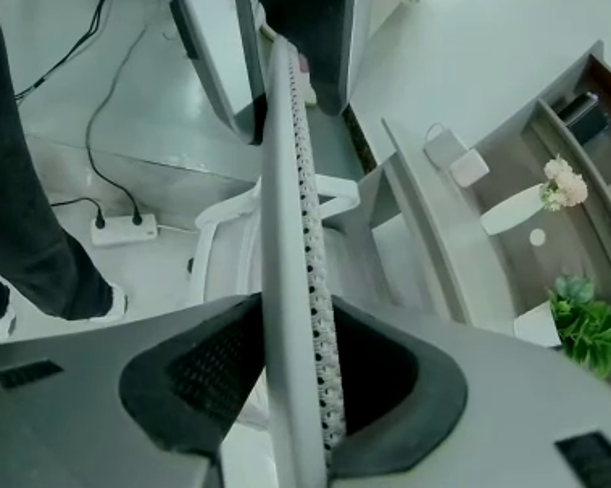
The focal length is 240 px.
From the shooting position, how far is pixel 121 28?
1.988 ft

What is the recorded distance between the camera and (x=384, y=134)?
105.6 centimetres

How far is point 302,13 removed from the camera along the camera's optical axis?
104mm

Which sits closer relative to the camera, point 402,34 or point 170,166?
point 170,166

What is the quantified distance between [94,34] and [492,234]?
1.593 m

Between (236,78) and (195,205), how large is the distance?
32.01 inches

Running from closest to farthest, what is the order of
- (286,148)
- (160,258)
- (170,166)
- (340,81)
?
1. (286,148)
2. (340,81)
3. (170,166)
4. (160,258)

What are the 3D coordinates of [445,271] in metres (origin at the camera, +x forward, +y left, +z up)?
(0.445, -0.268, -0.062)

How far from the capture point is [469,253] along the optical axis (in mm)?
479

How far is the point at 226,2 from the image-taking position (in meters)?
0.061

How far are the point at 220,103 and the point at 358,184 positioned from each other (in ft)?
1.972

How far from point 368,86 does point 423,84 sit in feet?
1.161

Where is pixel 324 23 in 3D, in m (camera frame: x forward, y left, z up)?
(0.099, -0.012, 0.121)

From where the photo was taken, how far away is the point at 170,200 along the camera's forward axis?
75.9 cm

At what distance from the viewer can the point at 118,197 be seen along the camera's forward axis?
676 mm

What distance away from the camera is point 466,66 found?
0.683 metres

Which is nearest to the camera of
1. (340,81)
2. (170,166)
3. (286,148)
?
(286,148)

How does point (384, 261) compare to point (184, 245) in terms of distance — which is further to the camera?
point (384, 261)

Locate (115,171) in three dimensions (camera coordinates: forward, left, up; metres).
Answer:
(0.578, 0.562, 0.184)

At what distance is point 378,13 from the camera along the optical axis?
701 mm

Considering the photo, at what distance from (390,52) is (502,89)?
0.642m

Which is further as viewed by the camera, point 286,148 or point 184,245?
point 184,245

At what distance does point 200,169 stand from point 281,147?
2.170 feet
